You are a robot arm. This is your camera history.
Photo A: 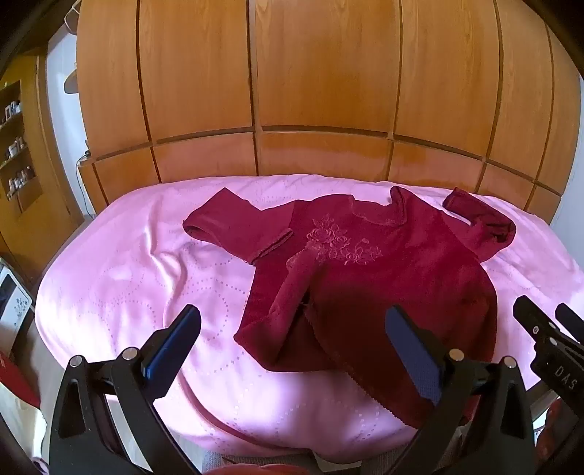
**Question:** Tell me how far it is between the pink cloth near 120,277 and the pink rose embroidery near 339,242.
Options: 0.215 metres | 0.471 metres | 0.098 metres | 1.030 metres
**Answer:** 0.471 metres

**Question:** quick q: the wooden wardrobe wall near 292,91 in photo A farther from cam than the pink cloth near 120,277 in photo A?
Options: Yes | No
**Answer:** Yes

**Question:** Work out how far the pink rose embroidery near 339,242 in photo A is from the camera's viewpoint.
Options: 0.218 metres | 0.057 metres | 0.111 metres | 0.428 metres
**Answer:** 0.428 metres

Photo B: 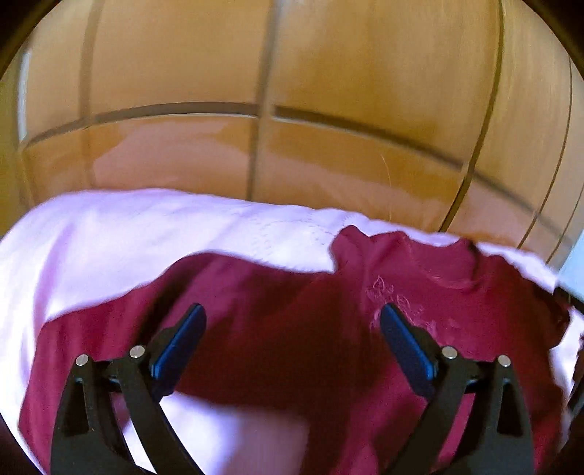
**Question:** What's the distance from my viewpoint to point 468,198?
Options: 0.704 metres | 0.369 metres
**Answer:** 0.369 metres

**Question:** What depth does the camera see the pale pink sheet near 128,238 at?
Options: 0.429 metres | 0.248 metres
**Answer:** 0.248 metres

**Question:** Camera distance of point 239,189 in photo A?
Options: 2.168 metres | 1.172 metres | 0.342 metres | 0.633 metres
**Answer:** 0.633 metres

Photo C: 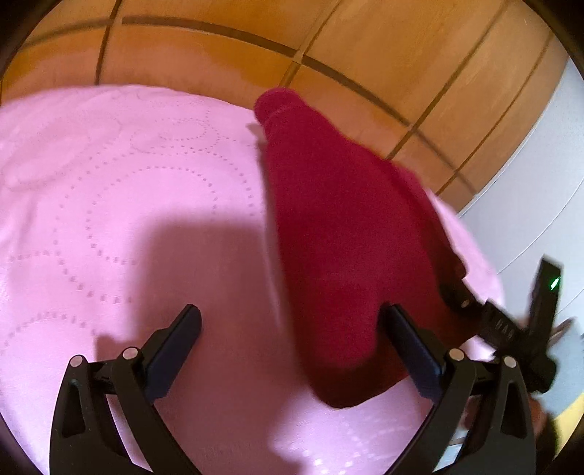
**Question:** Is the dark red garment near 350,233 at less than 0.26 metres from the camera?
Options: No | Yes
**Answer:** Yes

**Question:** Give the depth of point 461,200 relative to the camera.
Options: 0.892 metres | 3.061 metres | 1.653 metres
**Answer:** 0.892 metres

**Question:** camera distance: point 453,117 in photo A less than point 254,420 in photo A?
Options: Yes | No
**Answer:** No

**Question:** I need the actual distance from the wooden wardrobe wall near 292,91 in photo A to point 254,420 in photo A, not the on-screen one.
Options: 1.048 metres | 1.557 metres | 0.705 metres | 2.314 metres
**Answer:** 0.705 metres

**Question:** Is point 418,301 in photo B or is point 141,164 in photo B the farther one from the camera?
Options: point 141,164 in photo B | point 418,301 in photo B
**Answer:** point 141,164 in photo B

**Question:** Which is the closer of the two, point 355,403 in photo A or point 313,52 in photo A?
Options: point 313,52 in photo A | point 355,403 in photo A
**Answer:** point 355,403 in photo A

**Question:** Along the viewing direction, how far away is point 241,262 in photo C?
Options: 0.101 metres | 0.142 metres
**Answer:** 0.142 metres

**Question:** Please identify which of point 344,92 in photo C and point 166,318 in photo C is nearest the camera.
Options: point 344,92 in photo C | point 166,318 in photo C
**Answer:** point 166,318 in photo C

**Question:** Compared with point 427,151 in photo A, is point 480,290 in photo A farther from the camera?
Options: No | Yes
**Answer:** No

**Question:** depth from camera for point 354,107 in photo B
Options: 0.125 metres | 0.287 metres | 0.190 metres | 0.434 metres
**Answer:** 0.287 metres

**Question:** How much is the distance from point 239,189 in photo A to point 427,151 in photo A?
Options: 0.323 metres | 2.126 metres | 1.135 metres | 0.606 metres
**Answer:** 0.606 metres

